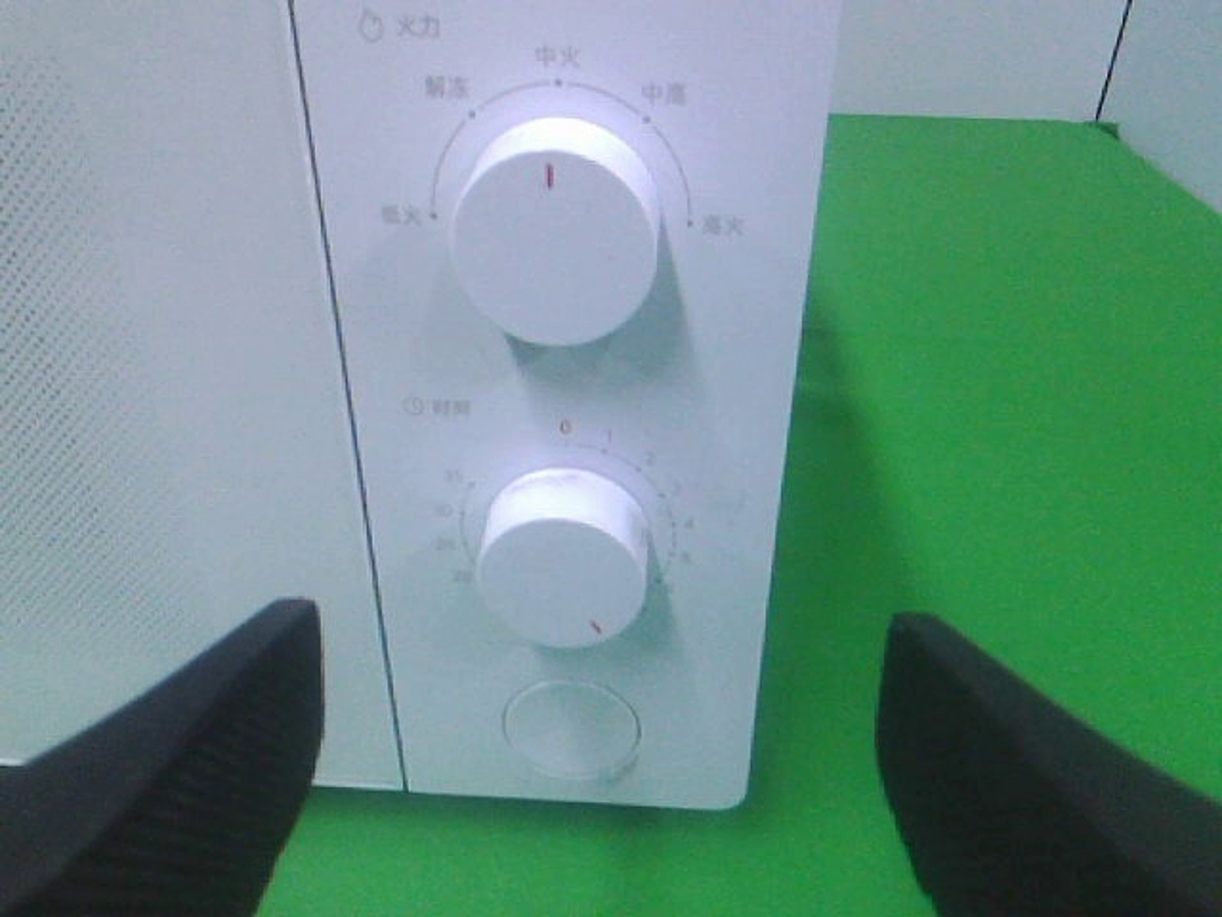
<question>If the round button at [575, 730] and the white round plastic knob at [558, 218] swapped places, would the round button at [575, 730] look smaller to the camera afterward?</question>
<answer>no</answer>
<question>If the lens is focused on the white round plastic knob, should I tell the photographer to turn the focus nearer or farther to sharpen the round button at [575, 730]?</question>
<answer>farther</answer>
